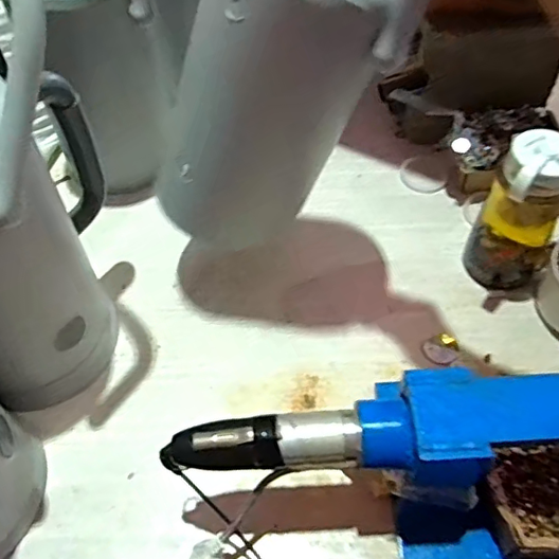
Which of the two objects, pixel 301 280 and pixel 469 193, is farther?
pixel 469 193

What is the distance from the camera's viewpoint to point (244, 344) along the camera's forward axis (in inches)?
26.09

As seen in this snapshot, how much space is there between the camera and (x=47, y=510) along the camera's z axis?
571mm

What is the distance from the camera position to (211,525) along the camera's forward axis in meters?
0.56

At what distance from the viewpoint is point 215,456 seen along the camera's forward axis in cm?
45.5

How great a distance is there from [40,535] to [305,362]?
12.05 inches

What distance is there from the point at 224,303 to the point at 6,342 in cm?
22.9

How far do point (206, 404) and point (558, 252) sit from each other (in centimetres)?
42.1

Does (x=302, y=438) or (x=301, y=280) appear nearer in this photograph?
(x=302, y=438)

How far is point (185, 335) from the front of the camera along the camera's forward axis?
0.68 metres

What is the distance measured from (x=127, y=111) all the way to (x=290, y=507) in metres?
0.46

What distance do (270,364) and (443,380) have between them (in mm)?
239

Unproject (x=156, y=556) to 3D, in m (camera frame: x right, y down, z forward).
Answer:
(-0.113, 0.253, 0.552)

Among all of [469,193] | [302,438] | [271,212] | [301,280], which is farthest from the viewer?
[469,193]

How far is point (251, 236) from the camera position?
0.62 metres

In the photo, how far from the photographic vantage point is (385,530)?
55.7 centimetres

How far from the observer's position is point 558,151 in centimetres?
57.1

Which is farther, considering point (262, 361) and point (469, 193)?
point (469, 193)

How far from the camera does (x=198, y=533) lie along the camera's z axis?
559 millimetres

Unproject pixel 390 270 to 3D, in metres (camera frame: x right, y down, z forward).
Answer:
(0.137, -0.012, 0.727)

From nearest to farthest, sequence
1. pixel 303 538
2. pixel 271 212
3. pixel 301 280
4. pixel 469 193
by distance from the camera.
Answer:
pixel 303 538 < pixel 271 212 < pixel 301 280 < pixel 469 193

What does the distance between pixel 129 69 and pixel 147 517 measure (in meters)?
0.47

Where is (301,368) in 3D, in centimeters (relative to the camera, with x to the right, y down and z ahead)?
(2.4, 9.8, 65.6)
